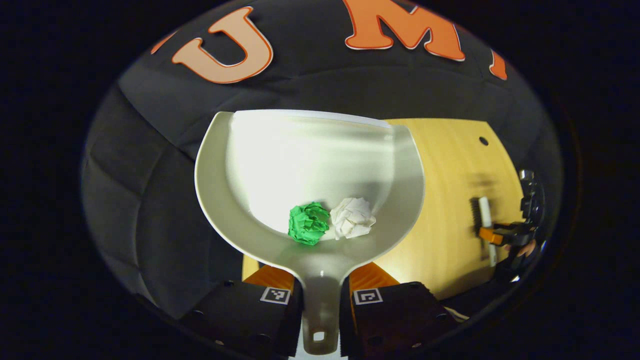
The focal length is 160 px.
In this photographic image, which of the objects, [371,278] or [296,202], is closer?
[371,278]

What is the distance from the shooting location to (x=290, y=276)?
0.292 ft

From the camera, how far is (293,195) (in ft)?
0.496

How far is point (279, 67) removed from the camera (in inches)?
7.24

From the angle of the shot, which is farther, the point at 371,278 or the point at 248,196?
the point at 248,196

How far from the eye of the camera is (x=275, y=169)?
0.152 meters

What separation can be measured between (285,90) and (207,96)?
0.538 feet

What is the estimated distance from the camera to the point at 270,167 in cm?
15.1

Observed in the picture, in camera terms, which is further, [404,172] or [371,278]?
[404,172]

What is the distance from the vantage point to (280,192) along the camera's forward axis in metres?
0.150

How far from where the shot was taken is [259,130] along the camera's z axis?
0.148 meters

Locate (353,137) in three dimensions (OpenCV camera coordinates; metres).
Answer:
(0.036, -0.053, 0.158)

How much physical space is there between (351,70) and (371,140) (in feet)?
0.526

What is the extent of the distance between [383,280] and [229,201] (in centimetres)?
14.2

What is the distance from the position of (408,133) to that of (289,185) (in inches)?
5.56

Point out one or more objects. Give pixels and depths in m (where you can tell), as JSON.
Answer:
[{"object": "white wad", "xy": [353, 217]}, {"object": "dustpan", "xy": [310, 174], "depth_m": 0.156}, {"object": "desk", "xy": [450, 199]}, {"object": "green wad", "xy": [308, 223]}]

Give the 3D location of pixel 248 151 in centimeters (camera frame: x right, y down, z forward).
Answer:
(-7.2, -3.6, 14.9)

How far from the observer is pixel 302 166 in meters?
0.155
